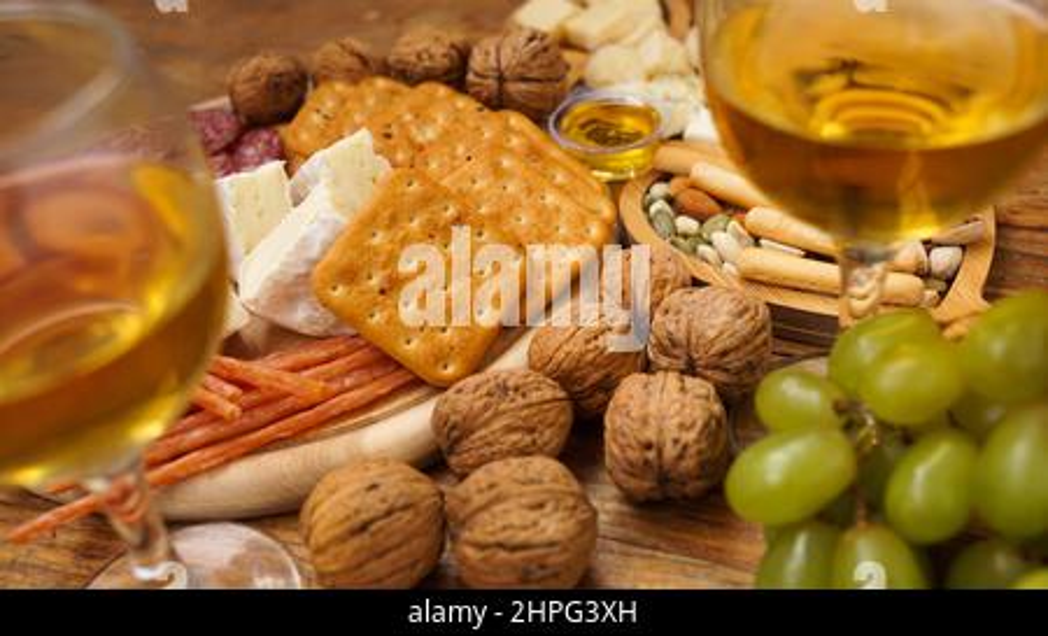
Prompt: Ignore everything else; how wide is the cracker with holes at (392,287)? A rough figure will do.
Response: 0.06 metres.

Prompt: i wonder if the cheese slice at (294,269) is wider than 0.02 metres
Answer yes or no.
Response: Yes.

Prompt: Is the breadth of the walnut in shell at (522,525) smaller than 0.018 metres? Answer yes or no.
Response: No.

Prompt: How much is the distance from the cheese slice at (294,269) to the pile of walnut at (527,439)? A rough figure will do.
Response: 0.10 metres.

Prompt: For my depth test, please say which of the walnut in shell at (522,525) and the cheese slice at (294,269) is the farther object.
Response: The cheese slice.

Prompt: Checking: how far is the cracker with holes at (392,287) from the walnut in shell at (522,525)? A rough figure will do.
Response: 0.11 metres.

